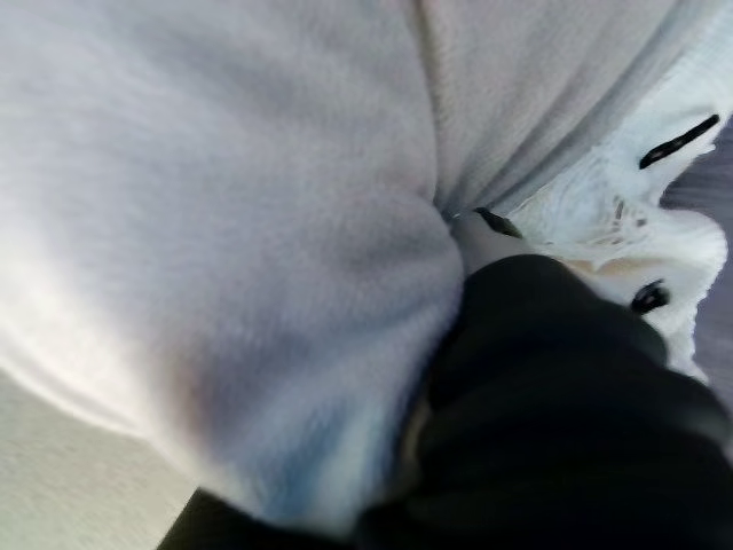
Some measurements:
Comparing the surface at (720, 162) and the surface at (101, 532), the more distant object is the surface at (101, 532).
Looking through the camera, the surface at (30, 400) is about 33.5 cm away.
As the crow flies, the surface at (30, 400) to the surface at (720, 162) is 52.5 cm.
